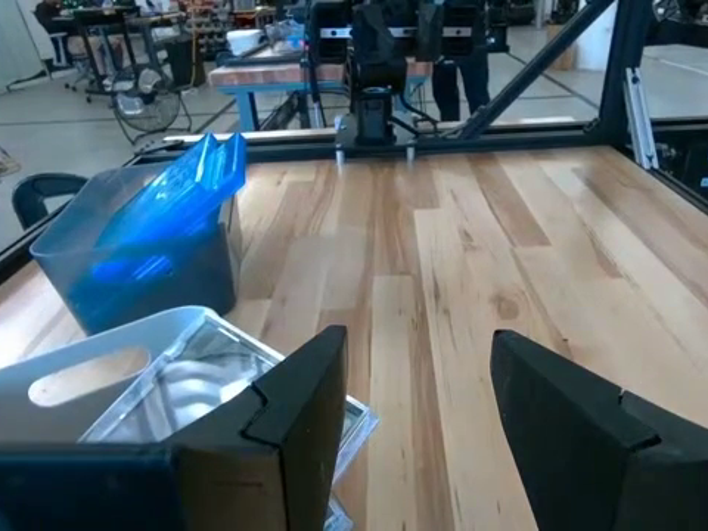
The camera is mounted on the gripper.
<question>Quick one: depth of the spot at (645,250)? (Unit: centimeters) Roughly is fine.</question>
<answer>45 centimeters</answer>
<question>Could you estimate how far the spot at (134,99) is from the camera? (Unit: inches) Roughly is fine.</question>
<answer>161 inches</answer>
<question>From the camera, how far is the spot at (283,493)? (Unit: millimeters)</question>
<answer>58 millimeters</answer>
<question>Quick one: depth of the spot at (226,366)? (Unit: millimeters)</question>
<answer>248 millimeters</answer>
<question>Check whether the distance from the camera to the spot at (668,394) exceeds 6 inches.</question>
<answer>yes</answer>
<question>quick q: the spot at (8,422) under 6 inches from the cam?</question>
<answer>no</answer>
